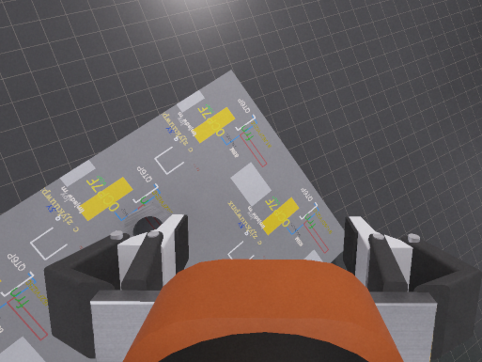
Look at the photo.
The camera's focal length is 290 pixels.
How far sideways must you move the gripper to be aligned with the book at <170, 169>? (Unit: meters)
left by 0.061 meters
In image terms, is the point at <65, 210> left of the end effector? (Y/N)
Y
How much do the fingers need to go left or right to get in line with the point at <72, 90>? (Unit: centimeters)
left by 13.2 centimeters
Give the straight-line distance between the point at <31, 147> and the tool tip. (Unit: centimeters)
16.5 centimeters
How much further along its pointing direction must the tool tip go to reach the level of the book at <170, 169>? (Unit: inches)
1.6 inches
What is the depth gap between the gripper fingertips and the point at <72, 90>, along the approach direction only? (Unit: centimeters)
6.5 centimeters
